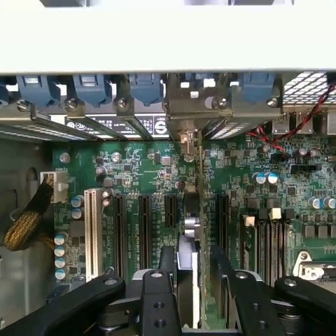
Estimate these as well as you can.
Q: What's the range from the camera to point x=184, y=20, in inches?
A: It's about 2.8 in away.
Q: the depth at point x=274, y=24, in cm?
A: Looks like 7.0 cm.
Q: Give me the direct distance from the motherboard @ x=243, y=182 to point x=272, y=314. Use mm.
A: Roughly 151 mm.
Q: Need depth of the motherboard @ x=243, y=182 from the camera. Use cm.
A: 22.1 cm or so.
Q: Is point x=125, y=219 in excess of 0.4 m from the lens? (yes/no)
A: no
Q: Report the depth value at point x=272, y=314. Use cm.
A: 7.7 cm or so.
